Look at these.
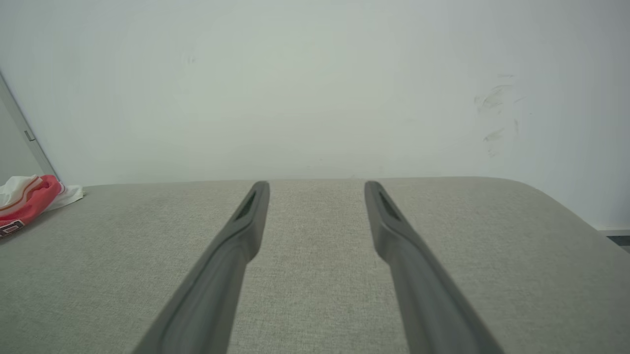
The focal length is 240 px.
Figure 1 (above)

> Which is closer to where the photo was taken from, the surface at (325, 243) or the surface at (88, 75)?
The surface at (325, 243)
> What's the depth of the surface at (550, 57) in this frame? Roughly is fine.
Roughly 50 centimeters
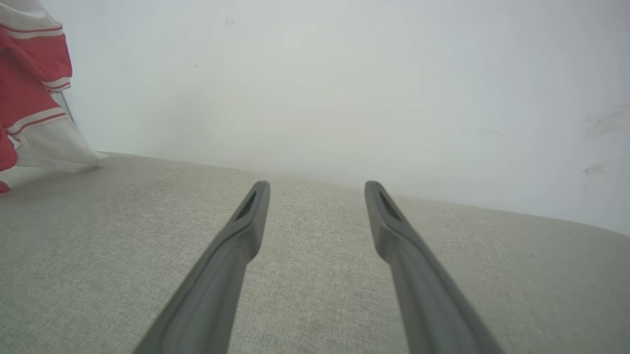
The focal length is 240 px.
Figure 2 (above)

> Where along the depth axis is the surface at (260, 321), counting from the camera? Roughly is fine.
Roughly 18 centimeters
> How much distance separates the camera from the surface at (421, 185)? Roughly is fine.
Roughly 54 centimeters
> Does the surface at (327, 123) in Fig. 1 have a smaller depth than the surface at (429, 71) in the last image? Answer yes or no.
No
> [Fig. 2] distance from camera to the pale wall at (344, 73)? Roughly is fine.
Roughly 49 centimeters
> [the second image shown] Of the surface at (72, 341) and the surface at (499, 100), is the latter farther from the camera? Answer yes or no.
Yes
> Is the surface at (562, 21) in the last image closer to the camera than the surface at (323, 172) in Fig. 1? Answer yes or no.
Yes
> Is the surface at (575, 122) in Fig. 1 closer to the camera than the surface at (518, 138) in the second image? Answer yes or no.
No
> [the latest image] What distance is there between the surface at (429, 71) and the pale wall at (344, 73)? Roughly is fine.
Roughly 16 centimeters
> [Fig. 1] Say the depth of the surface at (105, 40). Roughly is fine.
Roughly 61 centimeters
